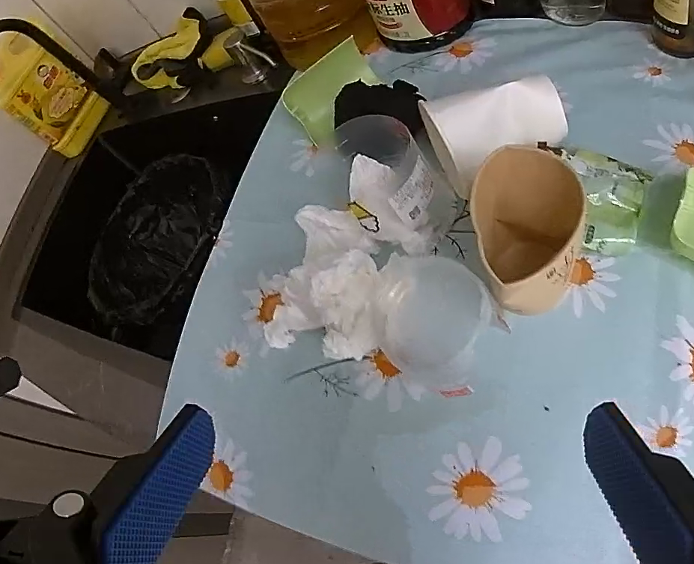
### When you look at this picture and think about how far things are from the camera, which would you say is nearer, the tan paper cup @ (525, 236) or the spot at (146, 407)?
tan paper cup @ (525, 236)

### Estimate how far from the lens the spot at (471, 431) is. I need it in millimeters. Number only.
252

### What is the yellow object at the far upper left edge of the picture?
It is a yellow plastic jug or bottle with a label on it.

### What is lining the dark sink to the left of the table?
A black plastic bag is sitting in the dark sink.

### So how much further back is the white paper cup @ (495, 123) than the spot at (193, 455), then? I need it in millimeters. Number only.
171

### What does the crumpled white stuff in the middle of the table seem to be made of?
It seems to be made of thin tissue paper.

